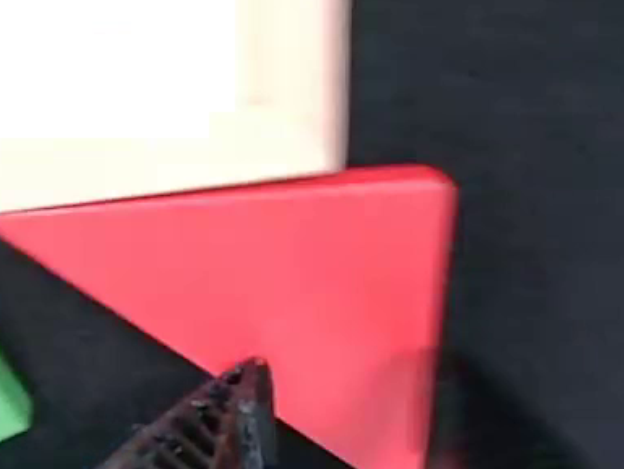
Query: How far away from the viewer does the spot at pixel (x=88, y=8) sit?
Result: About 10.7 centimetres.
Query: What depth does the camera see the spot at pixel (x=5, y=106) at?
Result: 10.8 centimetres from the camera.
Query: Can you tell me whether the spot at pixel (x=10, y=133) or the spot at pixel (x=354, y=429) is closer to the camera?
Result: The spot at pixel (x=10, y=133).
